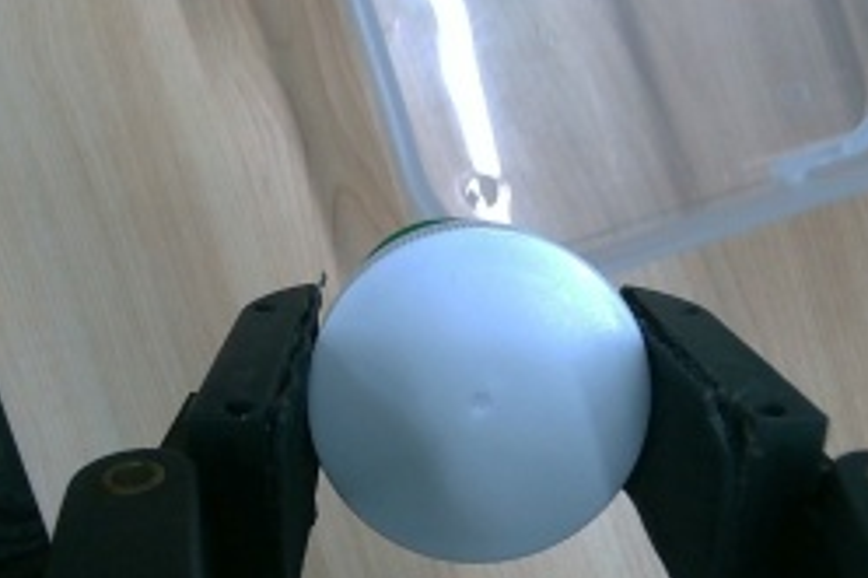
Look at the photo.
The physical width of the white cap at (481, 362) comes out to 3.9 cm.
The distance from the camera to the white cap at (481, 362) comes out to 8.5 cm.
